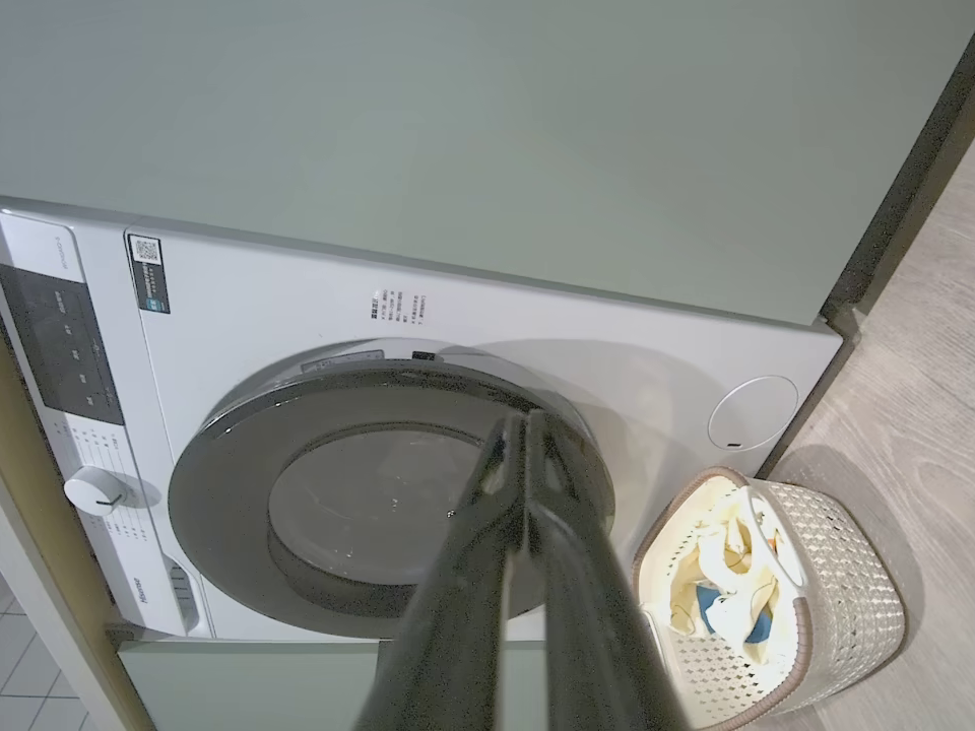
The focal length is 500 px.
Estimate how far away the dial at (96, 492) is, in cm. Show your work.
True span ≈ 5.3 cm
Endpoints: (76, 472), (114, 510)
Apparent span = √((114 - 76)² + (510 - 472)²) = 54 px
Distance = focal length × true span / apparent span = 500 × 5.3 / 54 = 49.1 cm
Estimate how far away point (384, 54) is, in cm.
32.5
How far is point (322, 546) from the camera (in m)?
0.599
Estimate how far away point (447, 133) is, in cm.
35.6
